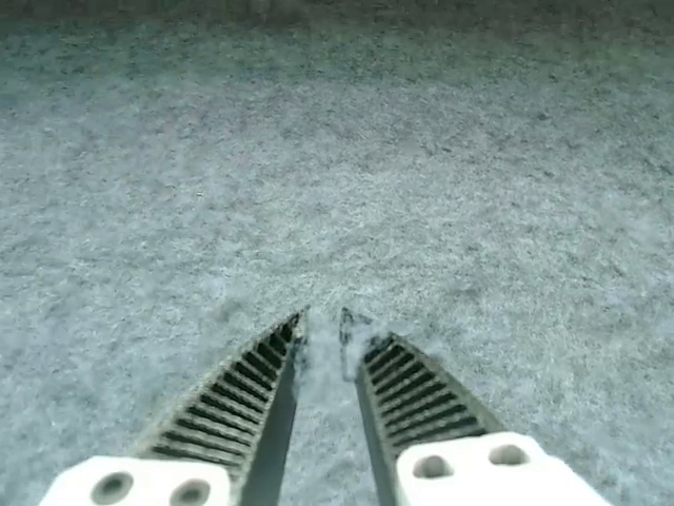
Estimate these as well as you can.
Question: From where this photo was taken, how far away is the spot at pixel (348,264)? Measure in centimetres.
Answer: approx. 22.8 centimetres

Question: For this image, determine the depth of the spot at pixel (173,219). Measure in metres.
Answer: approx. 0.237 metres

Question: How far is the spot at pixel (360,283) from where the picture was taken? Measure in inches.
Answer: approx. 8.8 inches

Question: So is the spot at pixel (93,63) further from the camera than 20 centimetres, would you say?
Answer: yes

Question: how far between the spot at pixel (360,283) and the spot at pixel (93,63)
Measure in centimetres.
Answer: approx. 22.6 centimetres

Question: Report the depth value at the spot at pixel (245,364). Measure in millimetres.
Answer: approx. 109 millimetres

